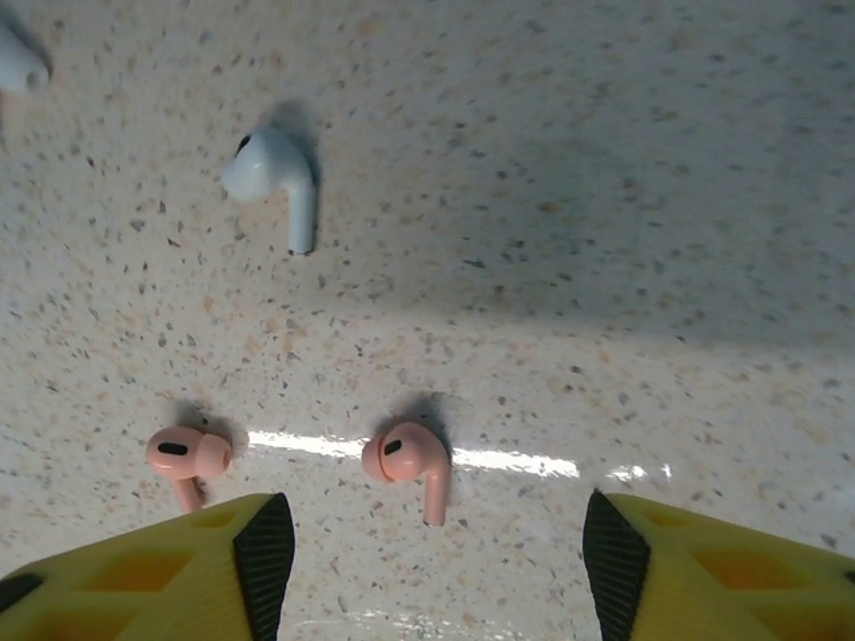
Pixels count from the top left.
Input: Suppose the pink earbud located at (x=405, y=453) is pushed on its left side, camera view. Does it slide toward the white earbud located at (x=269, y=163)?
Output: no
Input: Which side edge of the frame is the white earbud located at (x=269, y=163) closest to: right or left?
Output: left
